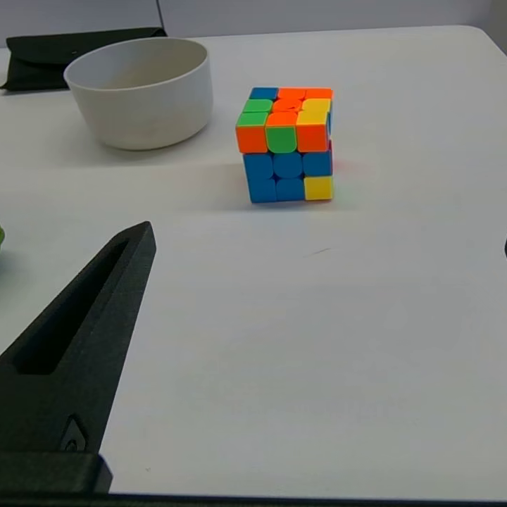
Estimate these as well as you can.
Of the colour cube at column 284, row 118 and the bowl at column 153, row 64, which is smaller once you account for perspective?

colour cube

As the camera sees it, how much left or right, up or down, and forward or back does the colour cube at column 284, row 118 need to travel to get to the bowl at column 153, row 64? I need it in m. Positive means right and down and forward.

(-0.120, -0.090, +0.130)

